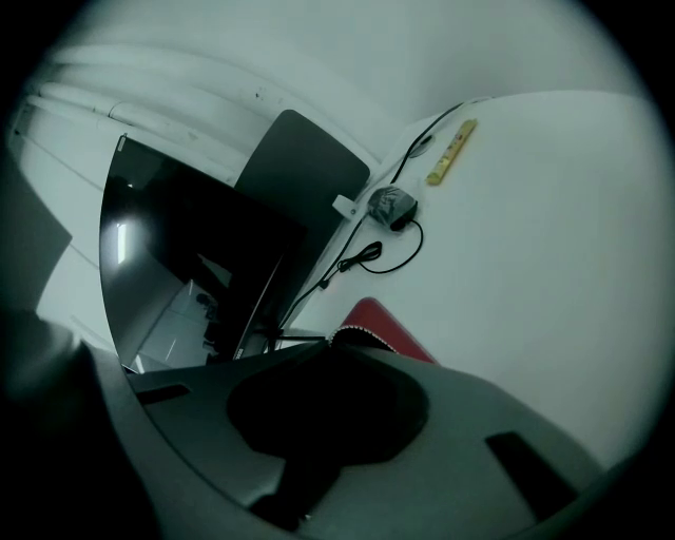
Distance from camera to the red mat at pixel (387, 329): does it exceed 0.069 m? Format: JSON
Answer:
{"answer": true}
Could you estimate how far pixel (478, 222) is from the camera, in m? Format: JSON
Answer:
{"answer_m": 0.132}
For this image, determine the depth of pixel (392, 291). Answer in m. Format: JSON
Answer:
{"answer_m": 0.195}
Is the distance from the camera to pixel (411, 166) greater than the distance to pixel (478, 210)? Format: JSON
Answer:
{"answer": true}
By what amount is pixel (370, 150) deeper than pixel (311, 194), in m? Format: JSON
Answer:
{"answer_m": 0.057}
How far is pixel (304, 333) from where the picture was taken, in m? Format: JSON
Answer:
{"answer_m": 0.330}
